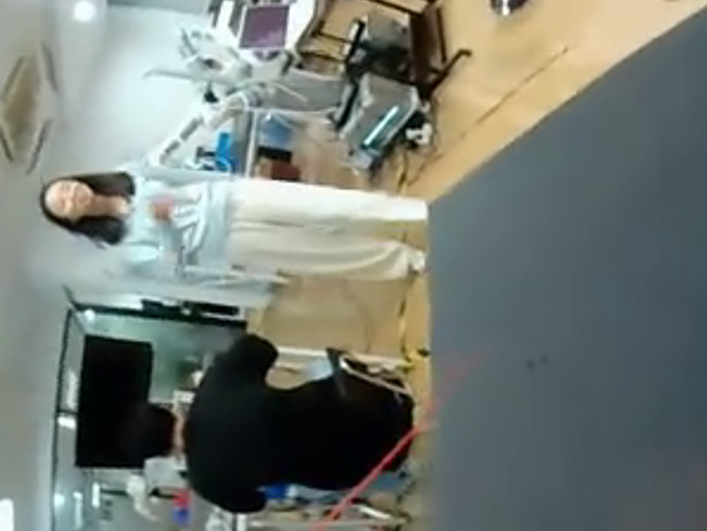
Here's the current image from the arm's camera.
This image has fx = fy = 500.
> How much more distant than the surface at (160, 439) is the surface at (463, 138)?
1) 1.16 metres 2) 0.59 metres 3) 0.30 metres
2
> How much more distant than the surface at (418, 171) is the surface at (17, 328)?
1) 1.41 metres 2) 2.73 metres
1
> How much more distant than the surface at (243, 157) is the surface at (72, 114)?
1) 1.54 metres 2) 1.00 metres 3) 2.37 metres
1
